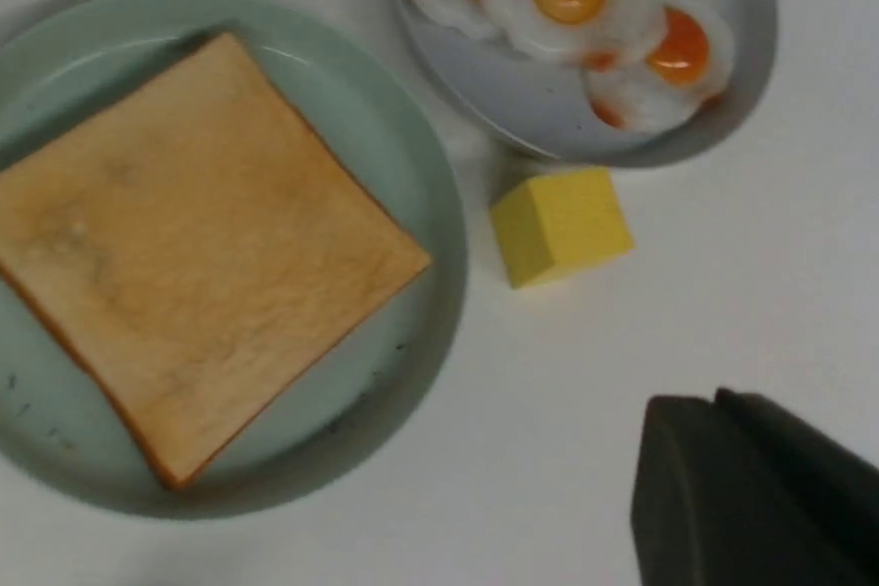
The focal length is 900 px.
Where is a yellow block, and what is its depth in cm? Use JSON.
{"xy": [559, 218], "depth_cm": 32.6}
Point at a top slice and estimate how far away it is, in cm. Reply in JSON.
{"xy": [193, 246], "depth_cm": 30.3}
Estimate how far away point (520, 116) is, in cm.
37.4
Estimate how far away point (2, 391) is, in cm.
28.6
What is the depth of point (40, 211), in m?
0.293
